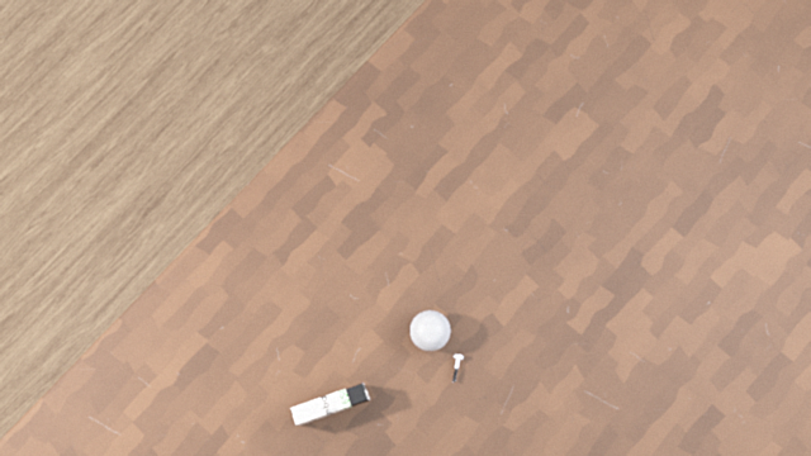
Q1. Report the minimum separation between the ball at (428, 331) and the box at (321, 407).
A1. About 6.4 centimetres.

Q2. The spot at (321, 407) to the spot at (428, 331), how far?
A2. About 12.7 centimetres.

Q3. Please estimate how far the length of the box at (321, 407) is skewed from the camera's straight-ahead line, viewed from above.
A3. About 71 degrees.

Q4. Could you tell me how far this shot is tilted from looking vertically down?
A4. About 12 degrees.

